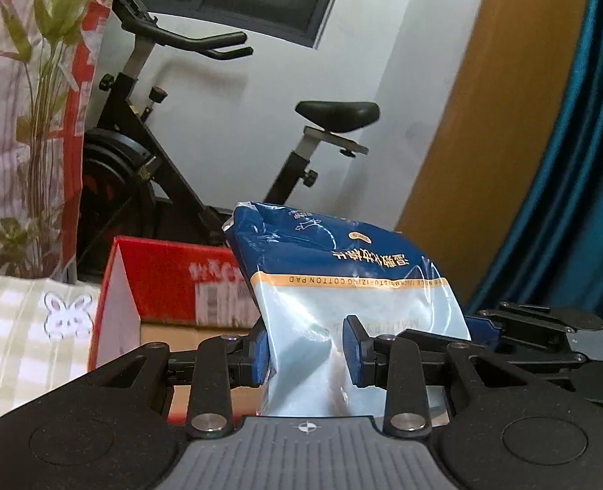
### Tell me by how much the spot at <557, 77> is farther from the camera than the red strawberry box seen at <174, 285>. Roughly is fine.
0.21 m behind.

### Tell which is farther away: the black exercise bike seen at <156, 171> or the spot at <319, 73>.
The spot at <319, 73> is more distant.

### How far from the black exercise bike seen at <156, 171> is the red strawberry box seen at <174, 285>? Roughly is fine.
Looks like 0.70 m.

### The spot at <435, 189> is how far from the camera? Roughly is fine.
I'd say 0.73 m.

### How far back from the spot at <536, 29> is the spot at <205, 97> along the optical axis? Roughly is fine.
Around 0.58 m, I think.

